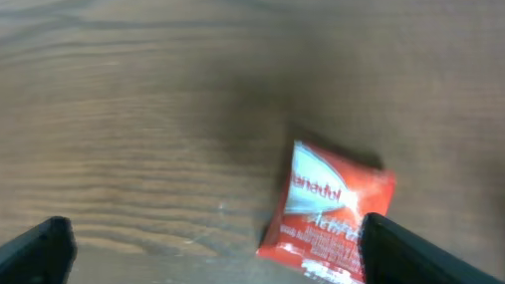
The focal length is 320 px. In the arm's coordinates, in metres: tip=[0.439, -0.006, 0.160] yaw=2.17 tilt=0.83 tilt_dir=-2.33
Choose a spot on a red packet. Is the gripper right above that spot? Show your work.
Red packet: at (338, 190)
Where the gripper would land: (255, 233)
Error right in the image ≈ 0.059 m
Error up in the image ≈ 0.026 m
Image right, in the arm's axes = (cos(yaw), sin(yaw)) = (cos(2.17), sin(2.17)) = (-0.564, 0.826)
Image up, in the arm's axes = (-sin(yaw), cos(yaw)) = (-0.826, -0.564)
Move = error right × image right + error up × image up = 0.059 × (-0.564, 0.826) + 0.026 × (-0.826, -0.564) = (-0.055, 0.034) m
New position = tip + move = (0.439, -0.006) + (-0.055, 0.034) = (0.384, 0.028) m
Length of the move = √((-0.055)² + 0.034²) = 0.065 m
Lined up (within 0.02 m)? 0.065 ≥ 0.02, so no
